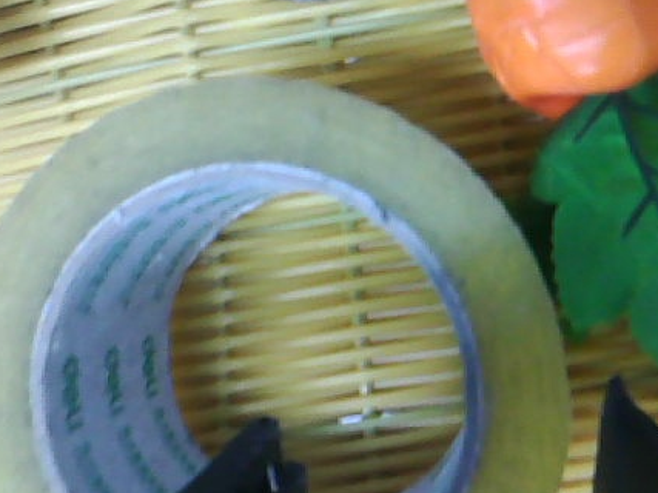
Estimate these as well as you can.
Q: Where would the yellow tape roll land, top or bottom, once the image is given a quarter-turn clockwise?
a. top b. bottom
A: a
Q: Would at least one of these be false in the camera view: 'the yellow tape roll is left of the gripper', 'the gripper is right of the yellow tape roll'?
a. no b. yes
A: a
